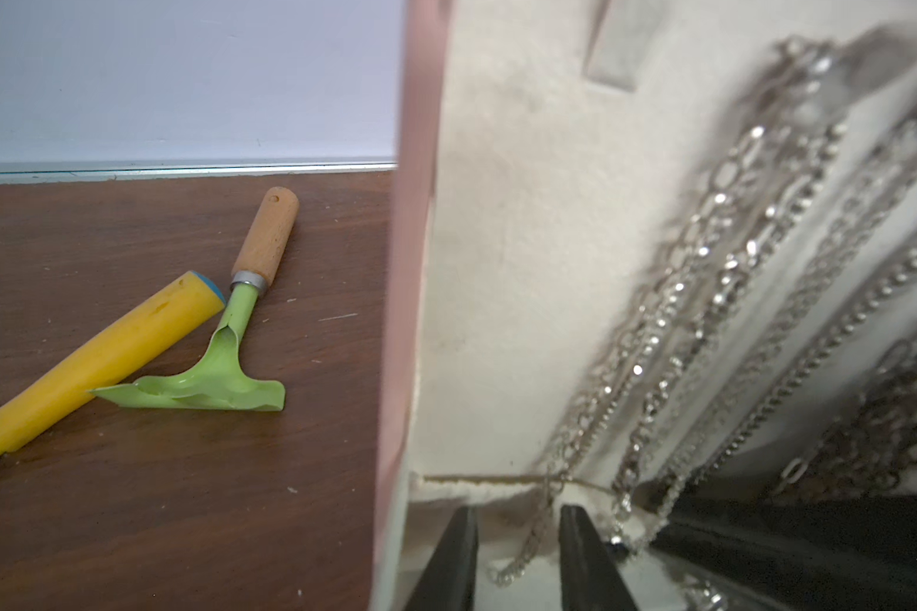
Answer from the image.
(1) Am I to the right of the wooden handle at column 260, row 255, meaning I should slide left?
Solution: yes
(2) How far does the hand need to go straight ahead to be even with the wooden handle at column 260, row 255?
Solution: Approx. 0.181 m.
